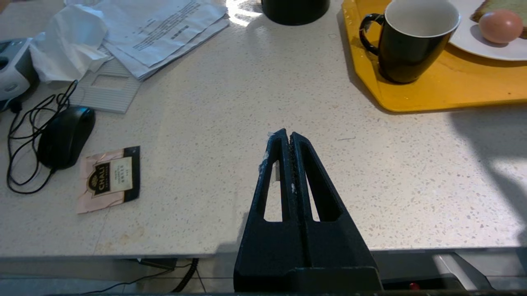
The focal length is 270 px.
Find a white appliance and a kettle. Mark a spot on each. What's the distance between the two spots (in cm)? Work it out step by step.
White appliance: at (19, 75), depth ≈ 46.6 cm
Kettle: at (293, 12), depth ≈ 49.3 cm
Difference across the image ≈ 50.4 cm
Depth difference = 49.3 - 46.6 = 2.7 cm
Total distance = √(difference across the image² + depth difference²) = √(50.4² + 2.7²) = 50.5 cm
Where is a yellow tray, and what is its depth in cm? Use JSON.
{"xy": [467, 79], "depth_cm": 40.9}
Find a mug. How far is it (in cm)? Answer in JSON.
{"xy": [420, 21], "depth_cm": 38.5}
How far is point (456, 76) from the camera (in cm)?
41.4
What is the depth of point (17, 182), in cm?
41.7
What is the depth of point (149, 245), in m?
0.346
